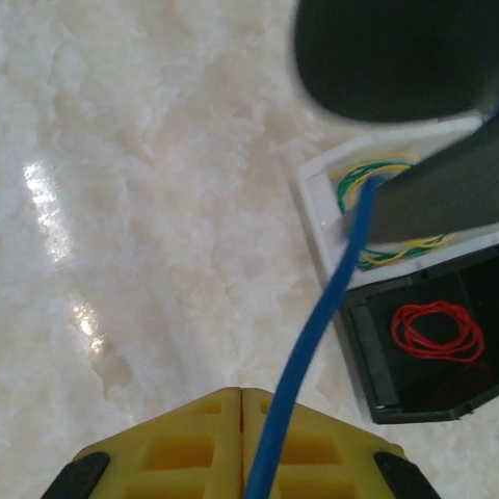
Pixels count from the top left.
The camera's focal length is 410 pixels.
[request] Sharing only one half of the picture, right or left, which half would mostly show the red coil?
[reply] Right
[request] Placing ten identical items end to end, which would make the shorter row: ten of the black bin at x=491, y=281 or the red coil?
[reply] The red coil
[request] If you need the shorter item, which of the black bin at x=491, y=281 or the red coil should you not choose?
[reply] The black bin
